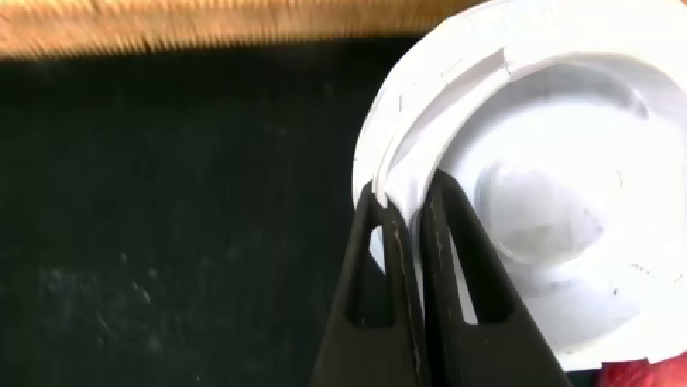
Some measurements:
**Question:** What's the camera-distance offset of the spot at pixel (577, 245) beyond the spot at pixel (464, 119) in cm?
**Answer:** Relative to the camera, the spot at pixel (577, 245) is deeper than the spot at pixel (464, 119) by 2.1 cm.

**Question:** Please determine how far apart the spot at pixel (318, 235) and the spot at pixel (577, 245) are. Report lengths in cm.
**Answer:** The distance of the spot at pixel (318, 235) from the spot at pixel (577, 245) is about 12.3 cm.

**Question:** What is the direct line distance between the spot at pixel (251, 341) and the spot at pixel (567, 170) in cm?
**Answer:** The straight-line distance between the spot at pixel (251, 341) and the spot at pixel (567, 170) is 16.7 cm.

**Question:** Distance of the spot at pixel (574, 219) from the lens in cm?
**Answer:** In this image, the depth of the spot at pixel (574, 219) is roughly 13.0 cm.

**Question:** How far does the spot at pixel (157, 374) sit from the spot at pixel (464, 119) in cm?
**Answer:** The distance of the spot at pixel (464, 119) from the spot at pixel (157, 374) is about 19.7 cm.

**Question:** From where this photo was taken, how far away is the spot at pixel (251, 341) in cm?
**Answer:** From the lens, the spot at pixel (251, 341) is about 22.6 cm away.

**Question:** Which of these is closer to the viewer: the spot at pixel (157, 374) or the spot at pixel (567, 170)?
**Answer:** In this photo, of the spot at pixel (157, 374) and the spot at pixel (567, 170), the one closer to the camera is the spot at pixel (567, 170).

